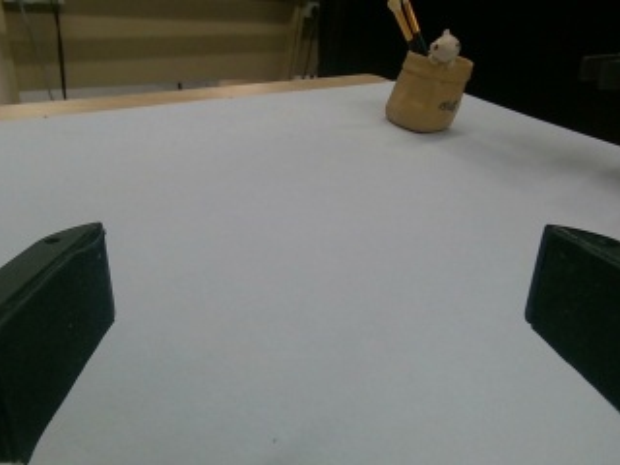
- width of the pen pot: 7 centimetres
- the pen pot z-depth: 45 centimetres
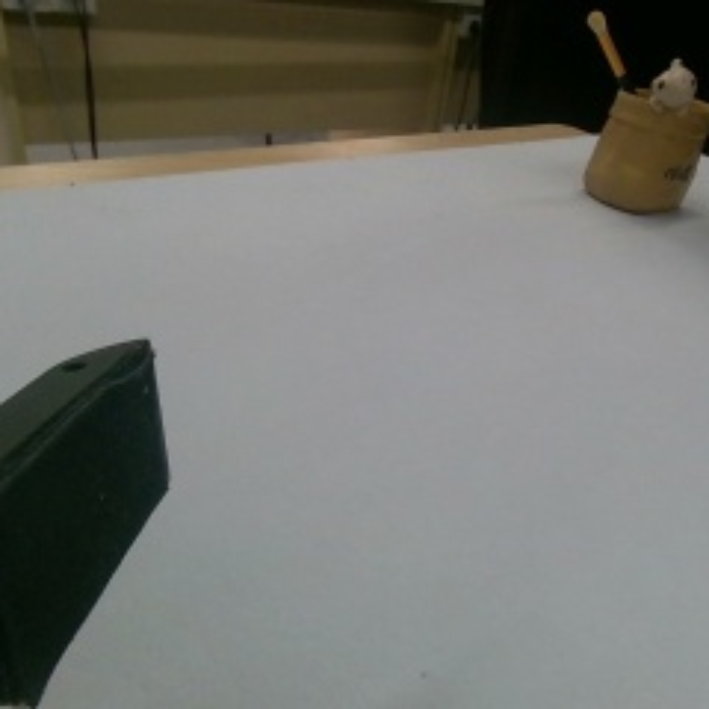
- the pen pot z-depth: 46 centimetres
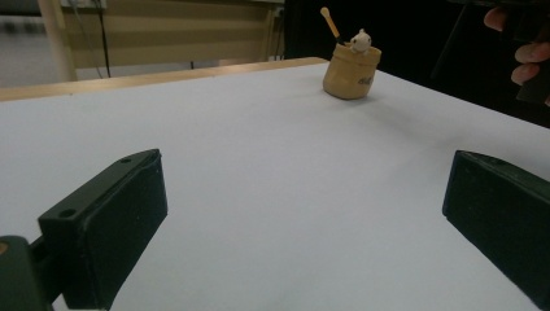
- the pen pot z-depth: 44 centimetres
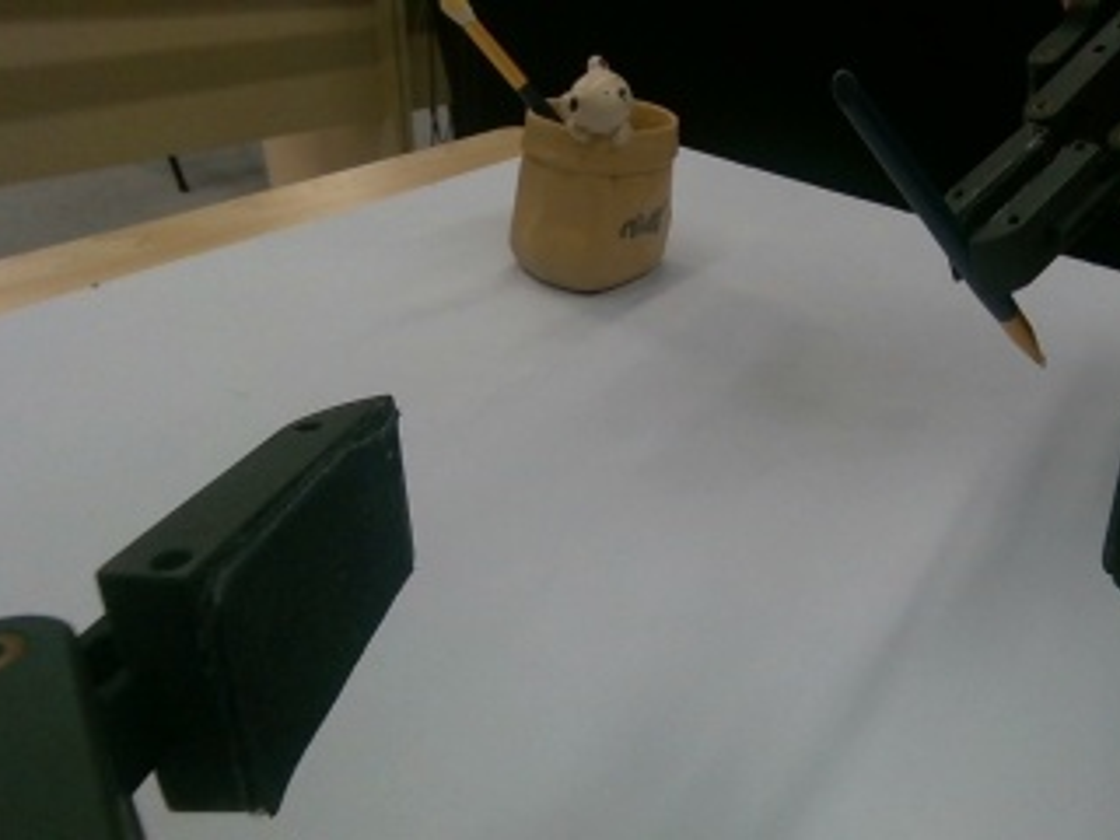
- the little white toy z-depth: 32 centimetres
